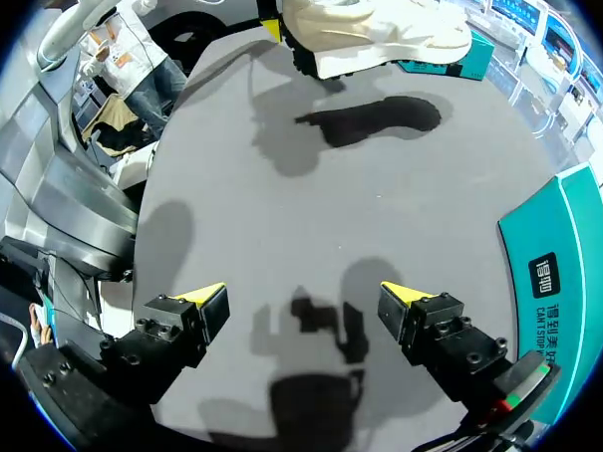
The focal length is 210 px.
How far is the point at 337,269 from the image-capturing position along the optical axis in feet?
0.808

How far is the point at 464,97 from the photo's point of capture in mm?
319

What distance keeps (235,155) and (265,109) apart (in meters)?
0.123

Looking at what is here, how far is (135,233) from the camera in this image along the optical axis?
22.20 inches

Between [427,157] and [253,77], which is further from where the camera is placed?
[253,77]

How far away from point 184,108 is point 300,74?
1.010 feet

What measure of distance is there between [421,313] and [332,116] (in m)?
0.347

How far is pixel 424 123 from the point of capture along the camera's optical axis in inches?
11.90

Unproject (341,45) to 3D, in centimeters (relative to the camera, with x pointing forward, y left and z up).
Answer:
(15.8, -4.2, 18.8)

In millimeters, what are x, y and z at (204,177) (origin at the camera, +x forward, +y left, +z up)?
(325, 164, 80)

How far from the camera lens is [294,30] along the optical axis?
151 mm

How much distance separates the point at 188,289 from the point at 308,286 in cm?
17.0

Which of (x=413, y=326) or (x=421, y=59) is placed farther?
(x=421, y=59)

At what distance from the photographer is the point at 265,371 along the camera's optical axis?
212 mm

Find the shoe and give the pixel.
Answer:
[379, 27]

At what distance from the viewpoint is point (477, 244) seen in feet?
0.727

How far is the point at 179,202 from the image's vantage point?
31.5 centimetres

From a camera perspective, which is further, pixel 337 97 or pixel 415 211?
pixel 337 97
